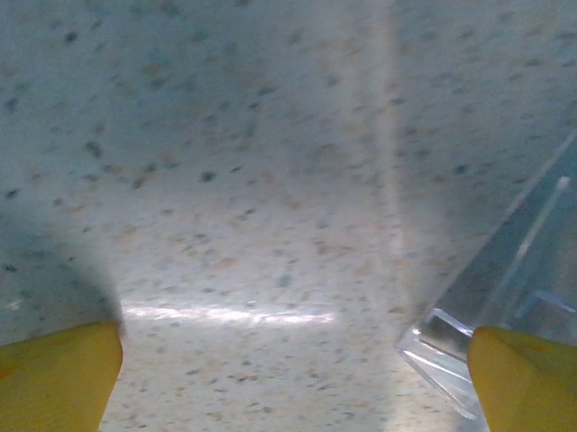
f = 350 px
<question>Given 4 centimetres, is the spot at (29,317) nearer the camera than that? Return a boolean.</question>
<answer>False</answer>
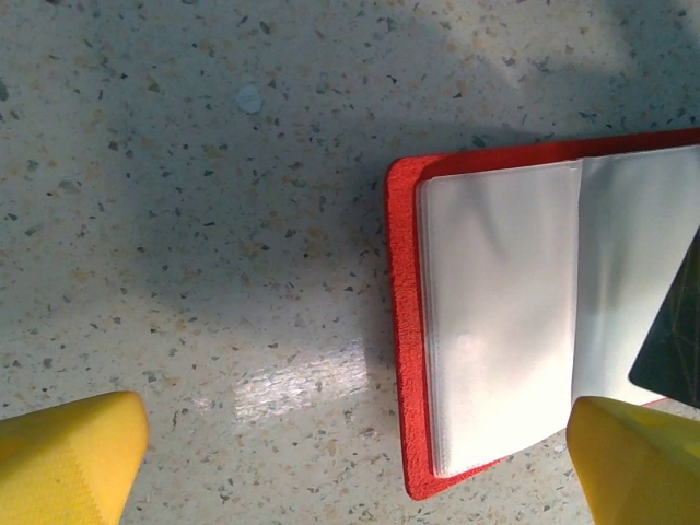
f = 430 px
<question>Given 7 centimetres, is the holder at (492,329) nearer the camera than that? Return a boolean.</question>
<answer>False</answer>
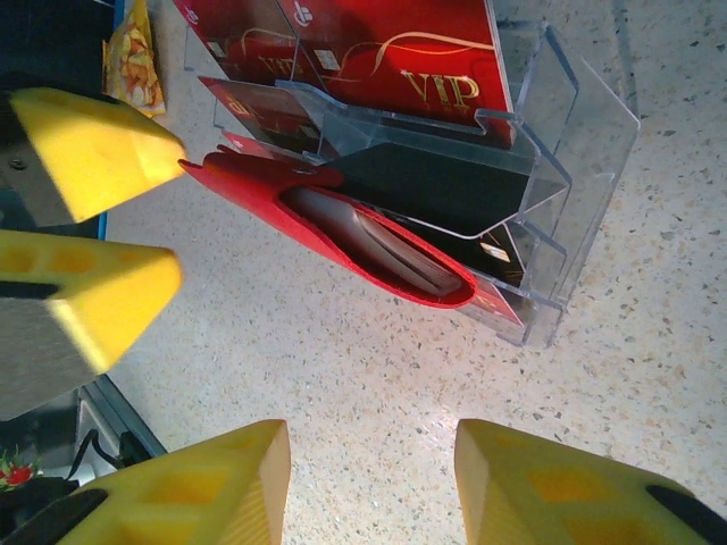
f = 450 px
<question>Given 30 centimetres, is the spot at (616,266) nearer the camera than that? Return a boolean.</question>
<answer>True</answer>
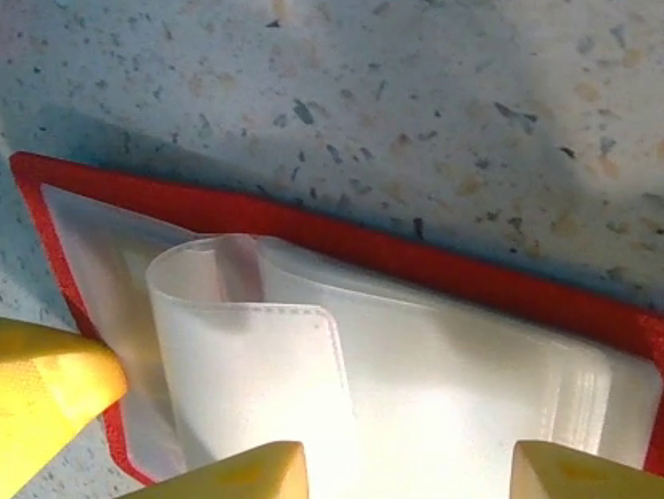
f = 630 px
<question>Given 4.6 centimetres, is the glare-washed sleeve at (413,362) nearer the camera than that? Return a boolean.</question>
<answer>False</answer>
